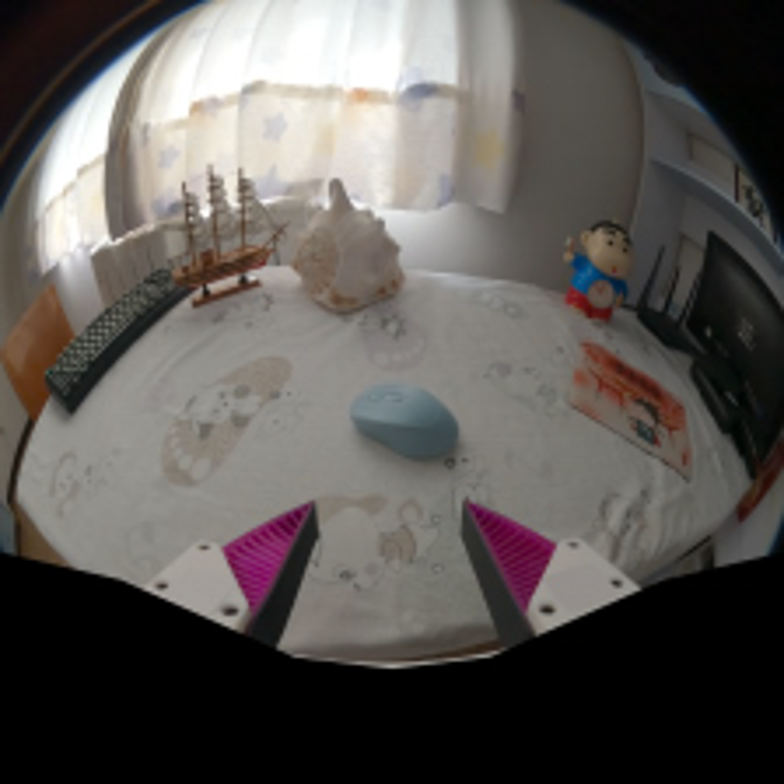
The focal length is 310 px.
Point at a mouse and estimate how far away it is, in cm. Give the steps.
Position in the image: (411, 421)
Edges: (362, 394), (454, 445)
Size in pixels = √((454 - 362)² + (445 - 394)²) = 105 px
True size ≈ 9.7 cm
Distance = focal length × true size / size in pixels = 310 × 9.7 / 105 = 28.6 cm
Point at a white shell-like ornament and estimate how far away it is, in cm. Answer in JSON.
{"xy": [348, 260], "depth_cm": 39.9}
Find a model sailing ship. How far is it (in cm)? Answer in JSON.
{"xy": [211, 264], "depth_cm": 39.0}
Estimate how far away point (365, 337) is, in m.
0.395
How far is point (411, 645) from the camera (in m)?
0.154
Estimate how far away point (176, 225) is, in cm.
31.4
